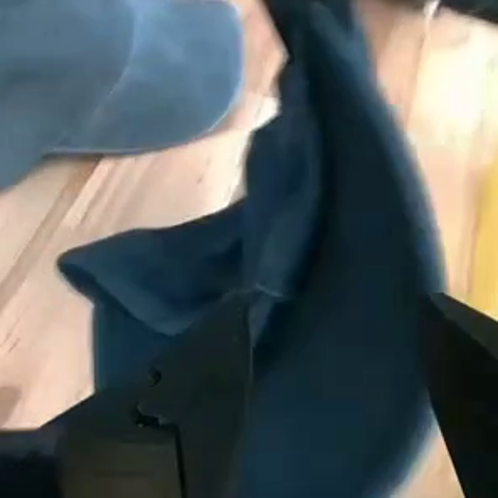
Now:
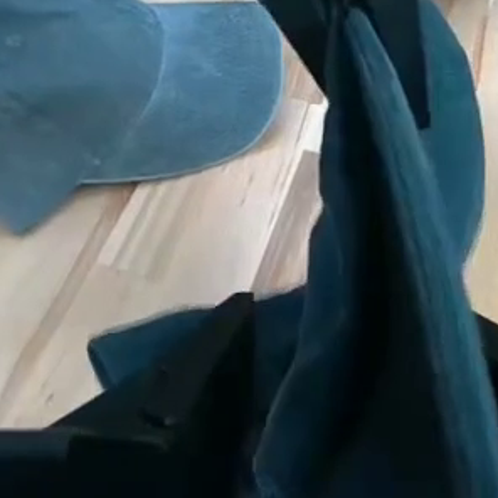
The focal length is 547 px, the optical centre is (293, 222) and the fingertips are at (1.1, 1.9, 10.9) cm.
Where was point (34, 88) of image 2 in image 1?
[13, 57]
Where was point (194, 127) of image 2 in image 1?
[158, 107]
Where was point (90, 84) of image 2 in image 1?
[65, 59]
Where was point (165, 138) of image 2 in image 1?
[131, 116]
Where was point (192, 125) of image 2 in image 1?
[157, 105]
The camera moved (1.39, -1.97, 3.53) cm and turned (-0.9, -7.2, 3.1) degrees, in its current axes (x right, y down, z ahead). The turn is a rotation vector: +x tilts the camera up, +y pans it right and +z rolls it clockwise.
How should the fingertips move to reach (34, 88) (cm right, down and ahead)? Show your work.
In image 1: (13, 57)
Lens distortion: small
Corrected for the turn = (13, 57) rotated by (0.9, 7.2, -3.1) degrees = (86, 70)
Disparity in x = 86 − 34 = 52 px
Pixels from centre = 86 − 293 = -207 px
Depth = (focal length × move right − pixels from centre × move ahead) ÷ disparity = (547 × 1.39 − (-207) × 3.53) ÷ 52 = (760.33 − (-730.71)) ÷ 52 = 1491.04 ÷ 52 = 28.7 cm
Right of the camera = (x − centre x) × depth ÷ focal length = (34 − 293) × 28.7 ÷ 547 = -13.6 cm
Down from the camera = (y − centre y) × depth ÷ focal length = (88 − 222) × 28.7 ÷ 547 = -7.0 cm
From the fingertips = (right, down, depth) − fingertips = (-13.6, -7.0, 28.7) − (1.1, 1.9, 10.9) = (-14.7, -8.9, 17.8) cm
Between the fingers? no
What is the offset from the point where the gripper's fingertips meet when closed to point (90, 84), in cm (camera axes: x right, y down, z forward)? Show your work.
In image 1: (65, 59)
Lens distortion: small
Corrected for the turn = (65, 59) rotated by (0.9, 7.2, -3.1) degrees = (133, 67)
Disparity in x = 133 − 90 = 43 px
Pixels from centre = 133 − 293 = -160 px
Depth = (focal length × move right − pixels from centre × move ahead) ÷ disparity = (547 × 1.39 − (-160) × 3.53) ÷ 43 = (760.33 − (-564.8)) ÷ 43 = 1325.13 ÷ 43 = 30.8 cm
Right of the camera = (x − centre x) × depth ÷ focal length = (90 − 293) × 30.8 ÷ 547 = -11.4 cm
Down from the camera = (y − centre y) × depth ÷ focal length = (84 − 222) × 30.8 ÷ 547 = -7.8 cm
From the fingertips = (right, down, depth) − fingertips = (-11.4, -7.8, 30.8) − (1.1, 1.9, 10.9) = (-12.5, -9.7, 19.9) cm
Between the fingers? no
